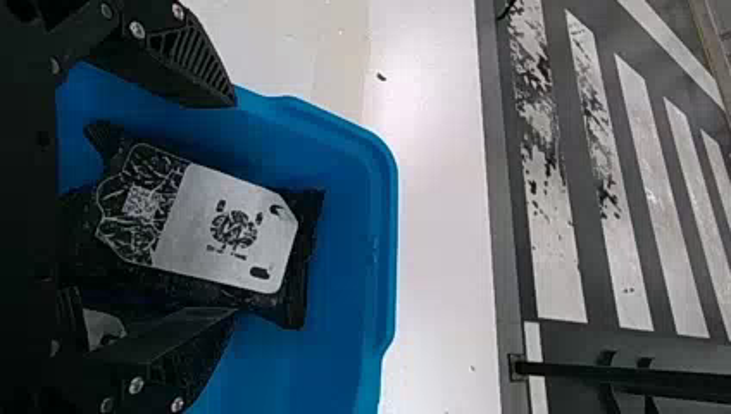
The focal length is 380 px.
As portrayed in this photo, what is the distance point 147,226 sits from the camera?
17.7 cm

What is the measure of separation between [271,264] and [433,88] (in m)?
0.267

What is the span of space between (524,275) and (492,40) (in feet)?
4.133

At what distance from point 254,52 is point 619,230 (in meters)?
2.562

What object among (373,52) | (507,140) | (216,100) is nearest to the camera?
(216,100)

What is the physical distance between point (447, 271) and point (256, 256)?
0.184m

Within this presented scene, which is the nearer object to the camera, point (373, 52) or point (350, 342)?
point (350, 342)

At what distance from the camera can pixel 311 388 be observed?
0.208 m

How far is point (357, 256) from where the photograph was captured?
0.213m

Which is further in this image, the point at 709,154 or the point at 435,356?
the point at 709,154

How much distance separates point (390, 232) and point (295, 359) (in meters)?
0.097

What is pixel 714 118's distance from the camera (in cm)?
438.0

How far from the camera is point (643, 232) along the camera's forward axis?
244.3 centimetres

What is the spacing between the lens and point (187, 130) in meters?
0.201

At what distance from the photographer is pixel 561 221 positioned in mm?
1906

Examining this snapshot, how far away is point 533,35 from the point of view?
2.327 metres

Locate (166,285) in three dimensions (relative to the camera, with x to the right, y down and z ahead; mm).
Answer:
(-99, 39, 181)

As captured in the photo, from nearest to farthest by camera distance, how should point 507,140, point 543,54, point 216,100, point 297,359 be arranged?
point 216,100
point 297,359
point 507,140
point 543,54

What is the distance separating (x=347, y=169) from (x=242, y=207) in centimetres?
6.6

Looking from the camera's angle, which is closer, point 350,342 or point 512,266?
point 350,342

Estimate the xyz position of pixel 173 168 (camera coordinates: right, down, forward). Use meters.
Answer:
(-0.099, -0.019, 0.187)

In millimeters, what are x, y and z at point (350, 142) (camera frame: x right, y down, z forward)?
(-12, -37, 221)

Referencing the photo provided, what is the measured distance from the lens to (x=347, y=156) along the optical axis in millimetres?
222
